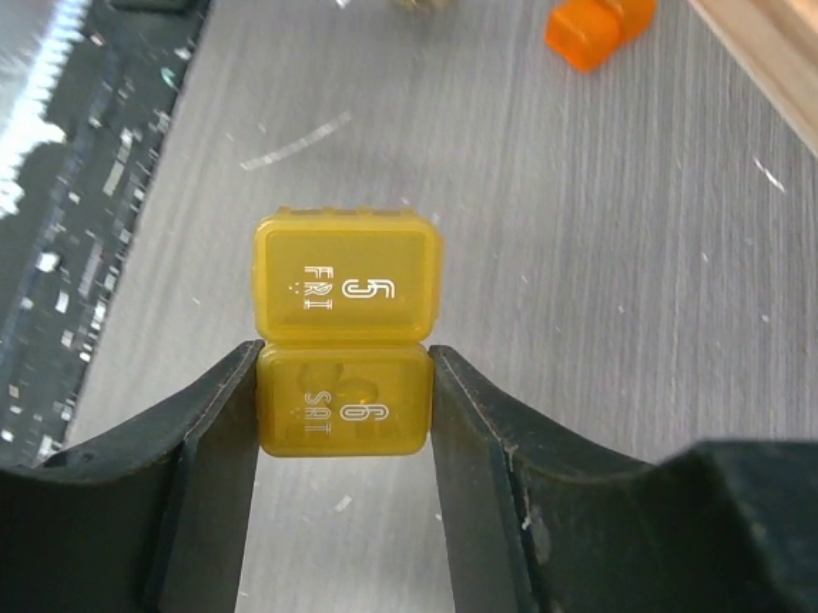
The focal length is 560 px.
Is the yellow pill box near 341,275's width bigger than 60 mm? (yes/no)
No
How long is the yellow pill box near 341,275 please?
4.1 cm
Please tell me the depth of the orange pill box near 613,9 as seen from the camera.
33.1 cm
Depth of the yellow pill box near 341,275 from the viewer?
12.0 cm
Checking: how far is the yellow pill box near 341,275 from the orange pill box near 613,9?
31.0 cm
